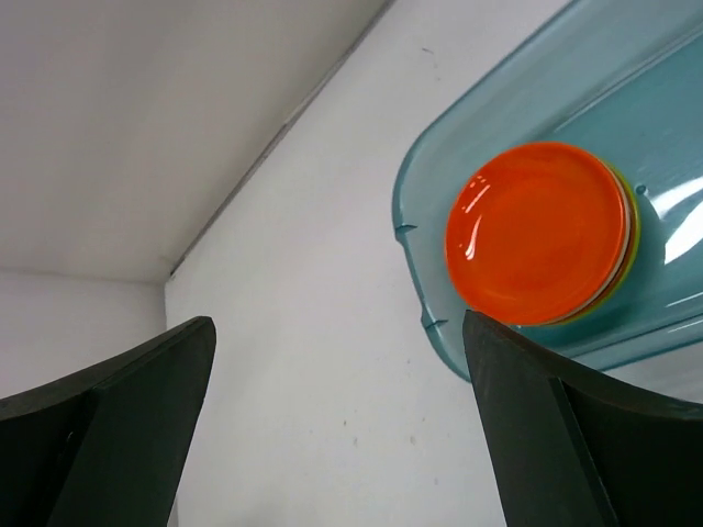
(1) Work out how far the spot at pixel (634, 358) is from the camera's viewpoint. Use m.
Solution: about 0.326 metres
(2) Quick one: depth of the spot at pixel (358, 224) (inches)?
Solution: about 22.8 inches
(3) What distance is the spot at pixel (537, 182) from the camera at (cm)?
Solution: about 36.7 centimetres
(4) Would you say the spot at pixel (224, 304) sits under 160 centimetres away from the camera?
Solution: yes
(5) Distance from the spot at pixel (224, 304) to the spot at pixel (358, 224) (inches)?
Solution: about 14.4 inches
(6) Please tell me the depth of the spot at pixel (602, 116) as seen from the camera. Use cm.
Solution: about 37.2 centimetres
